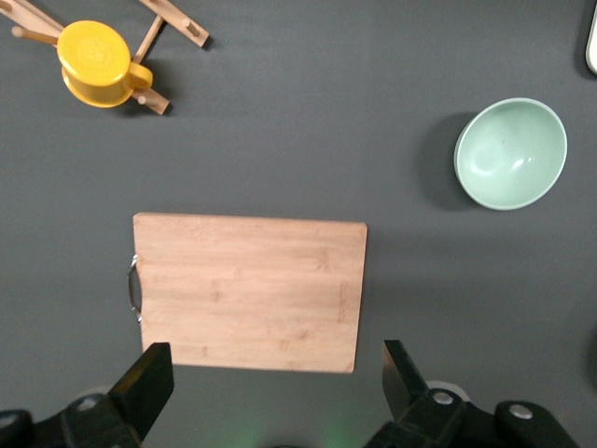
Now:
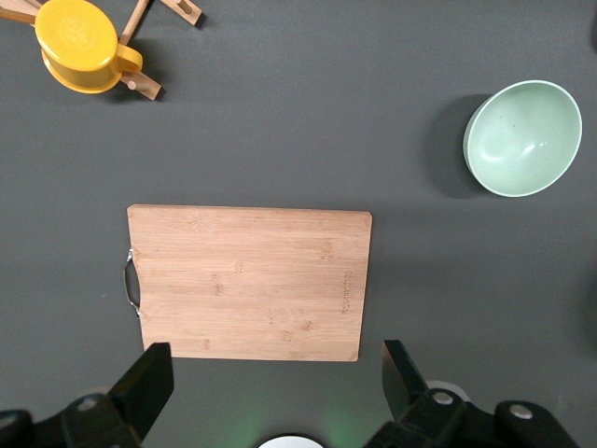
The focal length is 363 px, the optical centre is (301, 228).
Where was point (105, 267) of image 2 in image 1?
[110, 273]
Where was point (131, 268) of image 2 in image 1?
[134, 274]
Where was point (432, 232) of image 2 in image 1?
[426, 244]
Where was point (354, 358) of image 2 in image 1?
[351, 369]
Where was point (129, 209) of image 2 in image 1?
[134, 217]
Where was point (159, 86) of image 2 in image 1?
[167, 101]
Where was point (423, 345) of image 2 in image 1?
[418, 357]
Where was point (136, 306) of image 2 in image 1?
[138, 312]
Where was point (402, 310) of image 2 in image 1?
[397, 321]
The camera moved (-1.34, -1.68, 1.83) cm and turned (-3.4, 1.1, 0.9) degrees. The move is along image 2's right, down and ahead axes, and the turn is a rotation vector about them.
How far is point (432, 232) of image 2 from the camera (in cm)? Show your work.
In image 1: (426, 244)
Lens distortion: small
Corrected for the turn = (426, 244) rotated by (3.4, -1.1, -0.9) degrees = (418, 221)
Disparity in x = 418 - 432 = -14 px
Pixels from centre = 418 - 301 = 117 px
Depth = (focal length * move right - pixels from centre * move ahead) / disparity = (363 * (-1.34) - 117 * 1.83) / (-14) = (-486.42 - 214.11) / (-14) = -700.53 / (-14) = 50.0 cm
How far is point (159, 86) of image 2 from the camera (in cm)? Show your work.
In image 1: (167, 101)
Lens distortion: small
Corrected for the turn = (167, 101) rotated by (3.4, -1.1, -0.9) degrees = (154, 77)
Disparity in y = 77 - 86 = -9 px, too small to triangulate
Estimated depth ≈ 43.7 cm
